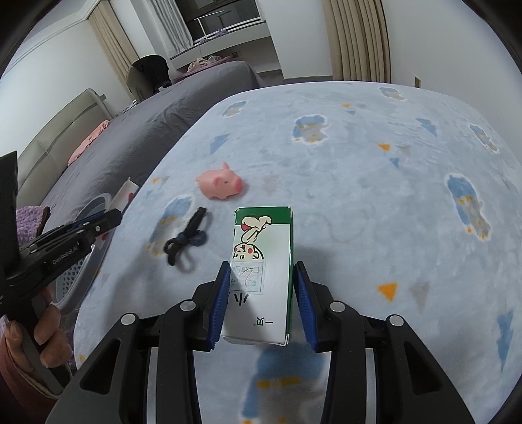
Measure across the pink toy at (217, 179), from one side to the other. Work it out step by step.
Actual span ≈ 3.4 cm
Edges: (213, 169), (226, 197)
Span in the image = √((226 − 213)² + (197 − 169)²) = 31 px
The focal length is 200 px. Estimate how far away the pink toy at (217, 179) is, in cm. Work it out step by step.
Distance from the camera = focal length × actual span / span in the image = 200 × 3.4 / 31 = 21.9 cm
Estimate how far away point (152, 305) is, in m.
0.162
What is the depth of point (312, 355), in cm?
10.9
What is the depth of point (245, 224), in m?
0.120
